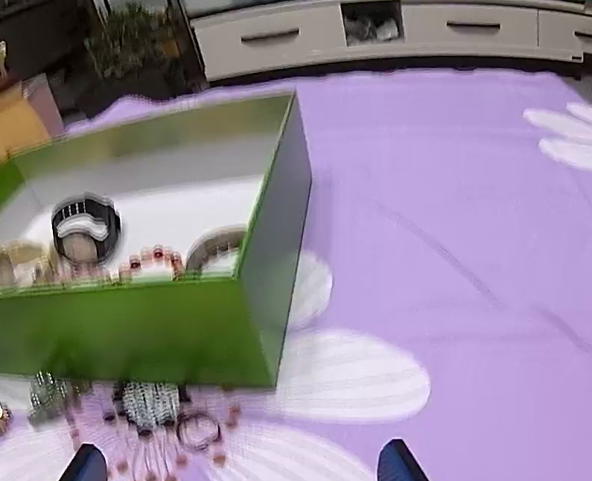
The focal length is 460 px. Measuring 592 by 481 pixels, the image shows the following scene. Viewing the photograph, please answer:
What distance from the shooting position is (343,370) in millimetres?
214

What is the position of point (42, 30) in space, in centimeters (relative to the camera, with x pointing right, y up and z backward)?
(-186.2, 174.1, -291.9)

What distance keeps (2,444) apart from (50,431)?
0.115 ft

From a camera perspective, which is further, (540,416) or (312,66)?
(312,66)

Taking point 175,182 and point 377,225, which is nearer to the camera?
point 377,225

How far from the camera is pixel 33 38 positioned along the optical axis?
2.807 meters

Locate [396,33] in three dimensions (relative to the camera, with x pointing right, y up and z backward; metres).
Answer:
(0.431, 0.883, -1.763)

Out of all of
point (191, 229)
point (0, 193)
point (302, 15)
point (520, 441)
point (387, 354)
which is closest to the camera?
point (520, 441)

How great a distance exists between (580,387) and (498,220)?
0.135m

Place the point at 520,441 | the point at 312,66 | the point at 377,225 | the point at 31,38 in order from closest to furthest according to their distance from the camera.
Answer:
1. the point at 520,441
2. the point at 377,225
3. the point at 312,66
4. the point at 31,38

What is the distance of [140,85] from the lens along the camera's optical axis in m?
1.723

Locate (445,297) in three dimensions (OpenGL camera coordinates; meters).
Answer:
(0.083, -0.029, -0.242)

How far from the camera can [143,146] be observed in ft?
1.183

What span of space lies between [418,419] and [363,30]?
73.33 inches

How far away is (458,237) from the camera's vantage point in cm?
28.1

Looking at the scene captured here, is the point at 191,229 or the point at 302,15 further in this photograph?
the point at 302,15

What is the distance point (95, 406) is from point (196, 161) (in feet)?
0.706

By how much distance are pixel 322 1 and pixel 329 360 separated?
1761 millimetres

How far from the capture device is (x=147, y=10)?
186.6 cm

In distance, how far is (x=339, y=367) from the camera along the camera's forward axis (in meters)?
0.216

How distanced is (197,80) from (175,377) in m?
1.994

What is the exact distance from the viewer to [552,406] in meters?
0.178

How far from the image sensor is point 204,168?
369 millimetres
